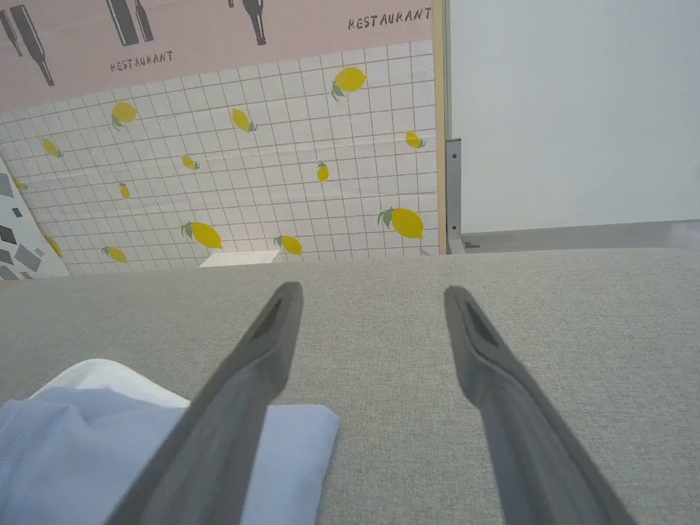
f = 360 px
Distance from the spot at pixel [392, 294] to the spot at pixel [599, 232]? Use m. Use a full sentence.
Going straight from the spot at pixel [599, 232] to the spot at pixel [392, 294] covers 0.998 metres.

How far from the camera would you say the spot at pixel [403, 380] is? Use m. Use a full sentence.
The distance between the camera and the spot at pixel [403, 380] comes out to 0.272 metres.

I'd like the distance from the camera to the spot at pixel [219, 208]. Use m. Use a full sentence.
Relative to the camera, the spot at pixel [219, 208] sits at a depth of 1.041 metres.

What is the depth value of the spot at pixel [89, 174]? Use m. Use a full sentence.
In camera coordinates, the spot at pixel [89, 174] has a depth of 1.058 metres.

